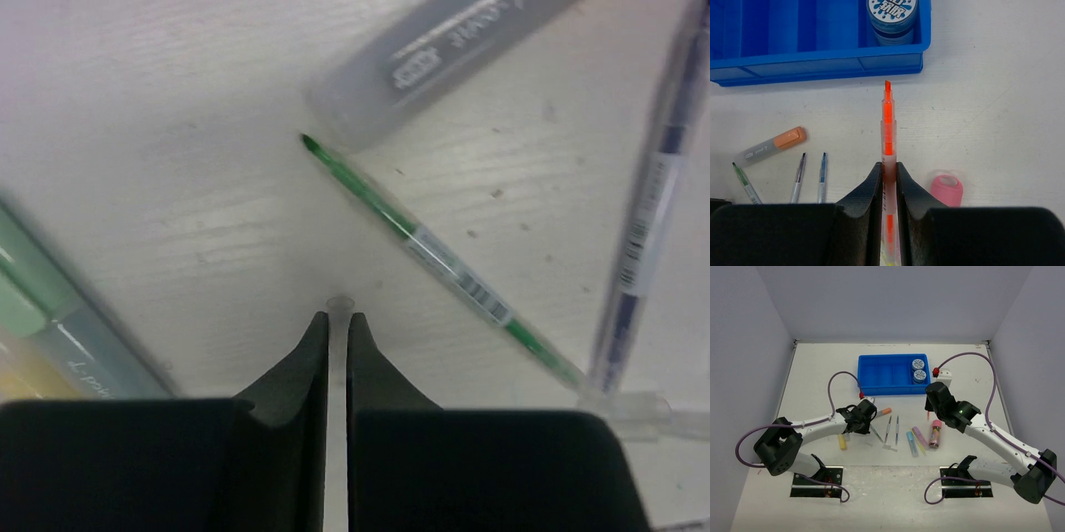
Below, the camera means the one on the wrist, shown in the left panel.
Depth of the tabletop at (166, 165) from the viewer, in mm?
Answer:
133 millimeters
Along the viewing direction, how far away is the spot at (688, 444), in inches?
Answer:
7.4 inches
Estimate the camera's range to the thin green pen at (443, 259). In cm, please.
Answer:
14.3 centimeters
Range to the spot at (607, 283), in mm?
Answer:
155 millimeters
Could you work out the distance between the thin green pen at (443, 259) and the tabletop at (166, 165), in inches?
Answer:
3.6 inches
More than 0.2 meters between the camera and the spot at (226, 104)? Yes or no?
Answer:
no
